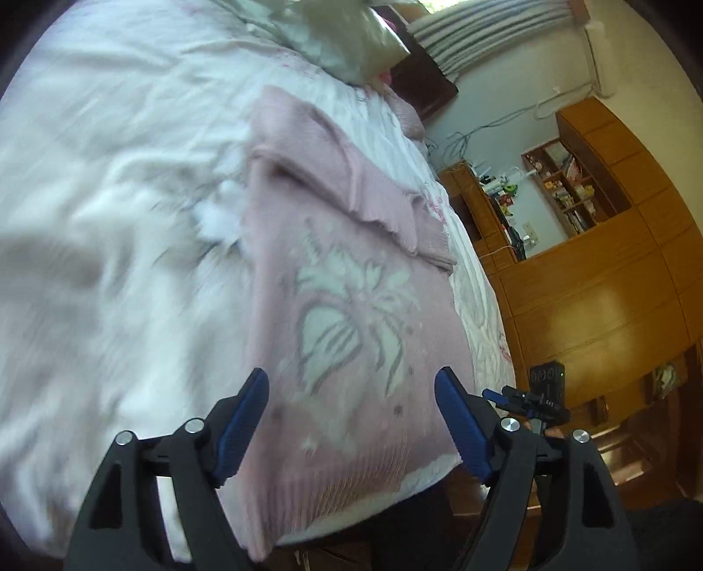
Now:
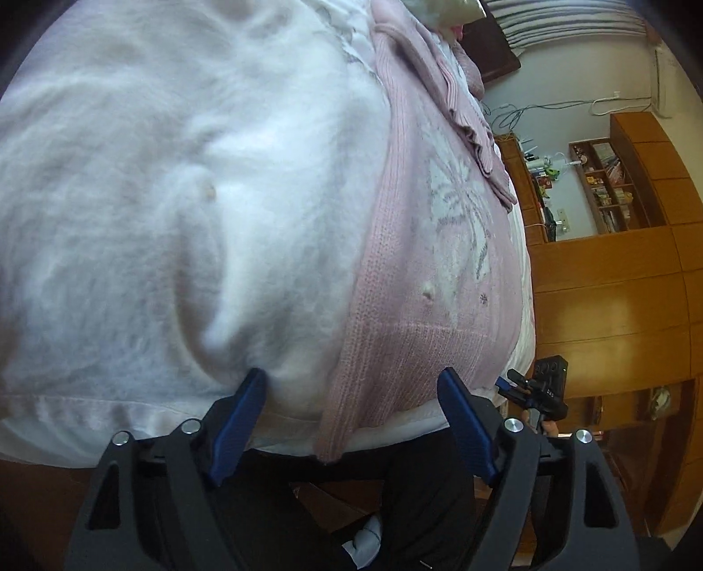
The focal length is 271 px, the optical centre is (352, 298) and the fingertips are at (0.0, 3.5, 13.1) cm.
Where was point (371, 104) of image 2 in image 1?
[218, 315]
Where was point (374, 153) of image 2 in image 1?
[229, 367]
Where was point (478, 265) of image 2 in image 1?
[387, 381]
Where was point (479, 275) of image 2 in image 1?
[389, 390]
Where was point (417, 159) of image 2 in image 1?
[279, 340]
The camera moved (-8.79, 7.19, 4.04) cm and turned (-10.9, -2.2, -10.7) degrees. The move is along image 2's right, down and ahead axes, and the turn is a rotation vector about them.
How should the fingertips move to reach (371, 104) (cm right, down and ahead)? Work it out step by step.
Match in image 1: (218, 315)
Lens distortion: too large to triangulate
Depth by eye ~ 12.4 cm
Right of the camera ~ 1.1 cm
Down from the camera ~ -11.0 cm
Offset = (right, down, depth) - fingertips = (1.1, -11.0, 12.4) - (0.0, 3.5, 13.1) = (1.1, -14.5, -0.7) cm
Would the fingertips close on that exact spot? no
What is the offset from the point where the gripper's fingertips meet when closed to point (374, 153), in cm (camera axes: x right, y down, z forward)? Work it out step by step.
Match in image 1: (229, 367)
Lens distortion: too large to triangulate
Depth by eye ~ 12.5 cm
Right of the camera ~ 1.1 cm
Down from the camera ~ -7.5 cm
Offset = (right, down, depth) - fingertips = (1.1, -7.5, 12.5) - (0.0, 3.5, 13.1) = (1.1, -11.0, -0.6) cm
Would the fingertips close on that exact spot? no
